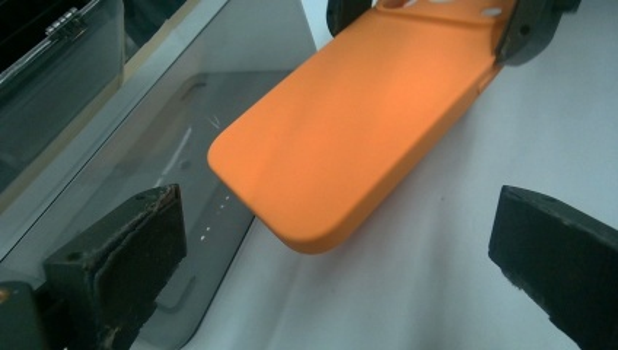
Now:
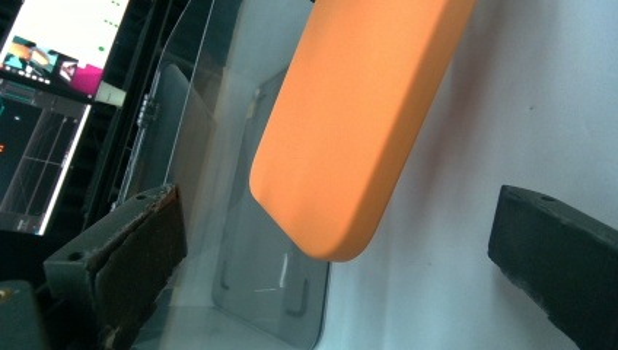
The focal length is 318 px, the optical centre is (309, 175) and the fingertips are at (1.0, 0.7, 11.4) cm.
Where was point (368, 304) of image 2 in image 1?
[262, 312]
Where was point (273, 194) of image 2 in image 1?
[245, 175]
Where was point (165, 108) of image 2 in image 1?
[89, 35]
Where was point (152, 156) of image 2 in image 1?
[41, 73]
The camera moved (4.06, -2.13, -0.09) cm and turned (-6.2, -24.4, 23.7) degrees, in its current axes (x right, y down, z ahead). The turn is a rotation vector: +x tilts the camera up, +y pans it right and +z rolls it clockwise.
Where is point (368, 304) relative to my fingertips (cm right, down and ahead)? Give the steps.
Same point in image 1: (262, 312)
Lens distortion: small
Corrected for the turn = (262, 312) rotated by (6.2, 24.4, -23.7) degrees = (450, 260)
Disparity in x = 450 - 368 = 82 px
Pixels from centre = 450 - 309 = 141 px
Depth = (focal length * move right - pixels from centre * move ahead) / disparity = (318 * 4.06 - 141 * (-0.09)) / 82 = (1291.08 - (-12.69)) / 82 = 1303.77 / 82 = 15.9 cm
Right of the camera = (x - centre x) * depth / focal length = (368 - 309) * 15.9 / 318 = 3.0 cm
Down from the camera = (y - centre y) * depth / focal length = (304 - 175) * 15.9 / 318 = 6.4 cm
From the fingertips = (right, down, depth) - fingertips = (3.0, 6.4, 15.9) - (1.0, 0.7, 11.4) = (2.0, 5.7, 4.5) cm
Between the fingers? no
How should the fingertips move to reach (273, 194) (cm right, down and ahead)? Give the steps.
Same point in image 1: (245, 175)
Lens distortion: small
Corrected for the turn = (245, 175) rotated by (6.2, 24.4, -23.7) degrees = (377, 139)
Disparity in x = 377 - 273 = 104 px
Pixels from centre = 377 - 309 = 68 px
Depth = (focal length * move right - pixels from centre * move ahead) / disparity = (318 * 4.06 - 68 * (-0.09)) / 104 = (1291.08 - (-6.12)) / 104 = 1297.2 / 104 = 12.5 cm
Right of the camera = (x - centre x) * depth / focal length = (273 - 309) * 12.5 / 318 = -1.4 cm
Down from the camera = (y - centre y) * depth / focal length = (194 - 175) * 12.5 / 318 = 0.7 cm
From the fingertips = (right, down, depth) - fingertips = (-1.4, 0.7, 12.5) - (1.0, 0.7, 11.4) = (-2.4, 0.0, 1.1) cm
Between the fingers? maybe
